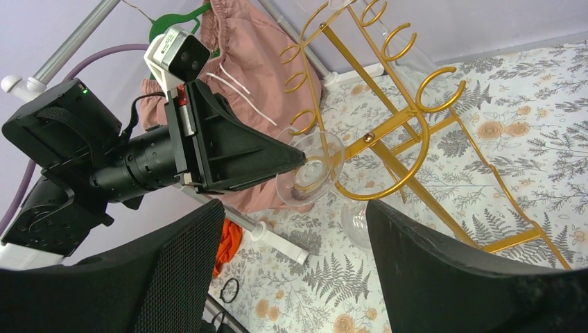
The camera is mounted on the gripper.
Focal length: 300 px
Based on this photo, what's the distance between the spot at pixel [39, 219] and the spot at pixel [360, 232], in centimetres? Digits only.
48.7
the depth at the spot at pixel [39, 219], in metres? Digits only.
0.270
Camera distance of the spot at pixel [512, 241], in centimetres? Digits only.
39.5
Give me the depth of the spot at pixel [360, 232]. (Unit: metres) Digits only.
0.590
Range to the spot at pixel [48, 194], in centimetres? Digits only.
27.1
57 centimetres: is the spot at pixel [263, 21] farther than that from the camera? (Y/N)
Y
